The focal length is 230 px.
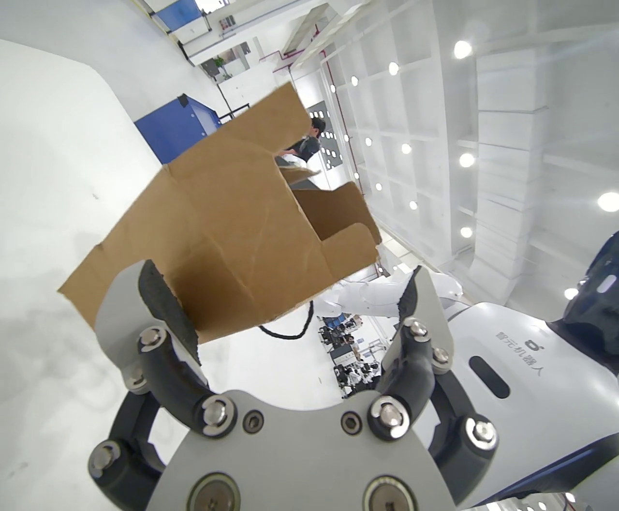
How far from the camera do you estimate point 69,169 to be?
29.2cm

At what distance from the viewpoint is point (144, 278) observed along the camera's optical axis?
8.9cm

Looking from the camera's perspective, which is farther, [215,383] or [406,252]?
[406,252]

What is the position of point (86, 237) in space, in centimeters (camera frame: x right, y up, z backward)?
(-26.9, 3.0, -27.7)

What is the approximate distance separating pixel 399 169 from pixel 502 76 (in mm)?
2733

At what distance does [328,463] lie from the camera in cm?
5.0

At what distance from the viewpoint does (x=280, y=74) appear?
5.995 m

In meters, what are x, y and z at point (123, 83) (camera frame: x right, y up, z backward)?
(-1.691, 1.691, -2.042)

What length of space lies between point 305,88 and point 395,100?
2897 mm

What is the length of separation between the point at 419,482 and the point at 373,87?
6349mm

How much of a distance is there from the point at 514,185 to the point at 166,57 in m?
6.090

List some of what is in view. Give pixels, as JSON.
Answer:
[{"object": "carton", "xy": [227, 242]}]

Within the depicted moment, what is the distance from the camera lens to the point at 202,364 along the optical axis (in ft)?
1.262

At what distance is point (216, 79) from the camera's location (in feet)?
18.595

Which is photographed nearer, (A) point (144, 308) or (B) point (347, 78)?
(A) point (144, 308)

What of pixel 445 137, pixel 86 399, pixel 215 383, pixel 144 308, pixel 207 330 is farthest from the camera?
pixel 445 137

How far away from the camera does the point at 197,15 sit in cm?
426.8

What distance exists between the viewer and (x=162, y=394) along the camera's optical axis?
2.52 inches
